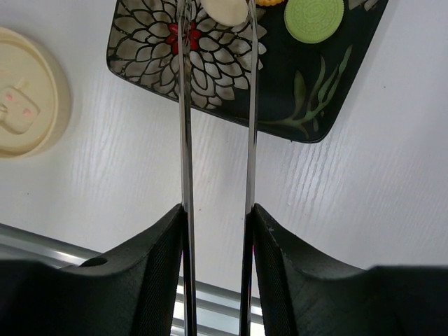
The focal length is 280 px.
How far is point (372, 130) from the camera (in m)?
0.239
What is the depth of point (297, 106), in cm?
22.5
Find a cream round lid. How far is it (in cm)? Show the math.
Location: (35, 92)
Opposite edges: (35, 43), (35, 153)
Size in pixels = 153 - 43 = 110 px
True size: about 9.7 cm
Depth = focal length * true size / size in pixels = 280 * 9.7 / 110 = 24.7 cm
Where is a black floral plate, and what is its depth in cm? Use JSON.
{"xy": [306, 80], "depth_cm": 22.4}
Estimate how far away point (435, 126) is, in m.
0.234
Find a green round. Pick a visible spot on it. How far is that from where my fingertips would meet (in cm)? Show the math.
Where the fingertips would meet: pixel (217, 207), depth: about 14.9 cm
Green round: pixel (311, 20), depth: about 21.1 cm
Ahead = object depth - fingertip depth = 21.1 - 14.9 = 6.2 cm
Right of the fingertips: about 7.2 cm
Down from the fingertips: about -13.6 cm
Total distance = sqrt(ahead^2 + right^2 + down^2) = sqrt(6.2^2 + 7.2^2 + (-13.6)^2) = 16.6 cm
